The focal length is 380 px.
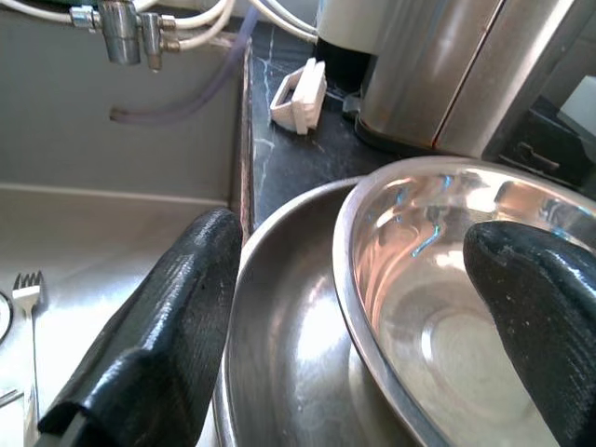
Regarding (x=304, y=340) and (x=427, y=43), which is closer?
(x=304, y=340)

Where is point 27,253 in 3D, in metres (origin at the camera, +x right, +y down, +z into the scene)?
(-0.312, 0.041, 0.425)

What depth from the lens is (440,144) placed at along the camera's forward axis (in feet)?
0.883

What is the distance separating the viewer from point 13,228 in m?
0.445

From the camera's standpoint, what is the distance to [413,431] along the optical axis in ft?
0.277

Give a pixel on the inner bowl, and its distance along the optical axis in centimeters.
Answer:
[438, 316], 15.9 centimeters

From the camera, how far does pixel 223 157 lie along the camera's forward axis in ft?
1.573

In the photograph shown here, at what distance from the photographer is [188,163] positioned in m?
0.486

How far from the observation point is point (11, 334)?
35.9 centimetres

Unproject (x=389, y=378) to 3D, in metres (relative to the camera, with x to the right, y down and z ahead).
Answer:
(0.023, 0.040, 0.091)

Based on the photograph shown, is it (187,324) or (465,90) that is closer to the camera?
(187,324)

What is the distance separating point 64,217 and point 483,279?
0.511 meters

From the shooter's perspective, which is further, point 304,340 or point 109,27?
point 109,27

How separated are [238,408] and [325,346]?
0.122 ft

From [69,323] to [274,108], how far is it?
1.011ft

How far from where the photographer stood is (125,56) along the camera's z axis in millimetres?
274

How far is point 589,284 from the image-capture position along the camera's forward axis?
6.3 centimetres

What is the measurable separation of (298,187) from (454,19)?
139 mm
